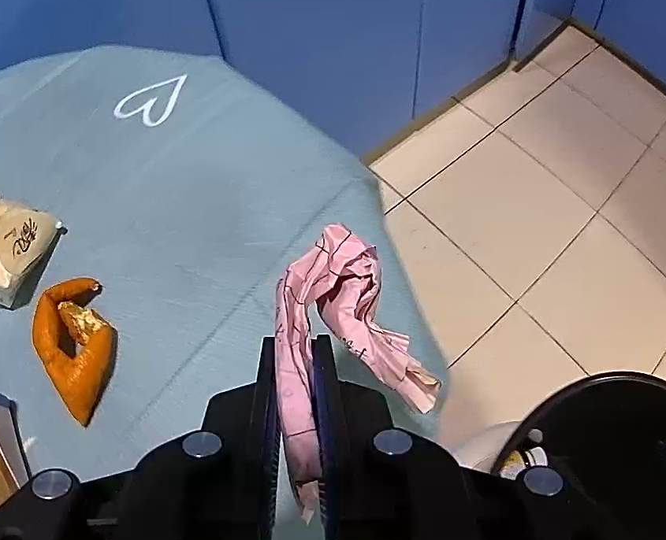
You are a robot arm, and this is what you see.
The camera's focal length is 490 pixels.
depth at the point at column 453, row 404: 30.2 inches
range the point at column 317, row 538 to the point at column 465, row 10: 36.6 inches
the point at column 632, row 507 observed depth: 15.5 inches
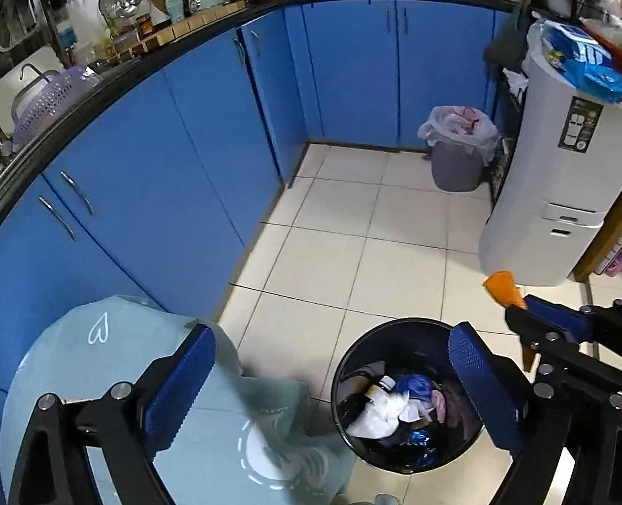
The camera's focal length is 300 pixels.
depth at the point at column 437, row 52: 36.2 inches
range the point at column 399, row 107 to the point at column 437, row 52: 12.5 inches
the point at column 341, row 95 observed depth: 48.7 inches
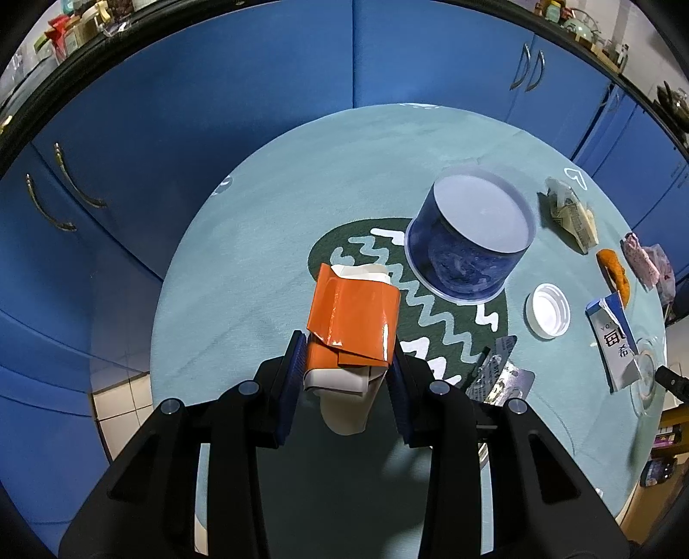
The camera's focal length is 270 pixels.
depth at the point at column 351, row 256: 7.2 inches
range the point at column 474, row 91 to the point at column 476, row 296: 15.5 inches
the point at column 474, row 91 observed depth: 12.9 inches
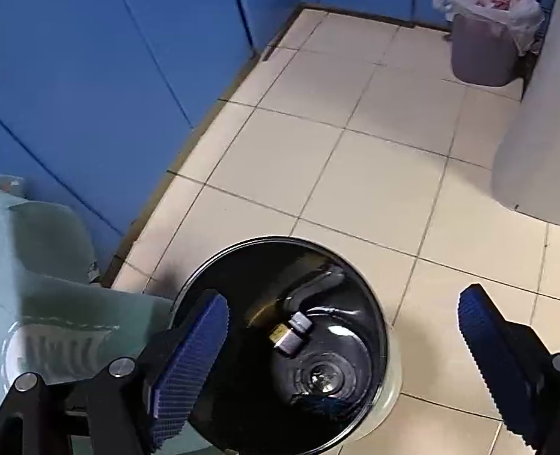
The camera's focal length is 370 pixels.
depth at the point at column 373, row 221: 33.9 inches
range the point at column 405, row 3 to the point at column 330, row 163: 27.2 inches
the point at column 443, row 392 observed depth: 25.7 inches
